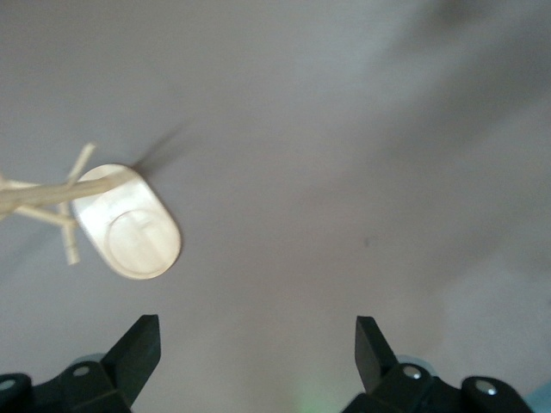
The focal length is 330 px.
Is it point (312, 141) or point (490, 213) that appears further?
point (490, 213)

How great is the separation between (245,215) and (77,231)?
300 mm

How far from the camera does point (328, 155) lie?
0.621m

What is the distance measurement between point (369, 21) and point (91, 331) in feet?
2.507

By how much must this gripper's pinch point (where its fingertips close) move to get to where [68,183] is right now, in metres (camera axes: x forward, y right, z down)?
(0.277, -0.269, -0.098)

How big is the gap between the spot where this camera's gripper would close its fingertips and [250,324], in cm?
51.3

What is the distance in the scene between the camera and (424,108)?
631 mm

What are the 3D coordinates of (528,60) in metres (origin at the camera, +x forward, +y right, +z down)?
(0.642, 0.485, -0.290)

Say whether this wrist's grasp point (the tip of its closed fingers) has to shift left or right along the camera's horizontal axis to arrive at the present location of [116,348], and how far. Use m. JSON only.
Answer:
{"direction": "left", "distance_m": 0.049}

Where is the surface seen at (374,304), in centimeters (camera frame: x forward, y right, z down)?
(67.5, 19.4, 19.1)

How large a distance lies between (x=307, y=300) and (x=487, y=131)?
1.599ft

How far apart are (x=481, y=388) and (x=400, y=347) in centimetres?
67.5

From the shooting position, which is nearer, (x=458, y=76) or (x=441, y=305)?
(x=458, y=76)

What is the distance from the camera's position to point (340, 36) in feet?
1.950

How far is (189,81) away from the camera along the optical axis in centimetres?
57.5

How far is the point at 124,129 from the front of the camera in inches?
22.57

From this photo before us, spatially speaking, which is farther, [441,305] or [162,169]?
[441,305]

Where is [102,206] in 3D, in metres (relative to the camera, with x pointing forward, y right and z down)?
(0.579, -0.306, -0.007)

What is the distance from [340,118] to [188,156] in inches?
11.23

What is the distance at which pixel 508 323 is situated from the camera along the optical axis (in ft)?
2.358

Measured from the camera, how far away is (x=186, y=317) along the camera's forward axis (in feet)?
2.075

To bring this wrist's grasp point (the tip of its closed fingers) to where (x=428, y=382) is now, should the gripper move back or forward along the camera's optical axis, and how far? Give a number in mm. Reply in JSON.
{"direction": "back", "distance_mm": 63}

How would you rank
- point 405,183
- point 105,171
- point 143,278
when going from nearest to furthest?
point 105,171 < point 143,278 < point 405,183

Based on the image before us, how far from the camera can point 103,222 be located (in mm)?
583

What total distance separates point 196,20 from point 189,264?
0.429 m

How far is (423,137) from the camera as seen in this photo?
638 millimetres

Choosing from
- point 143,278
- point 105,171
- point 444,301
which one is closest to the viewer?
point 105,171
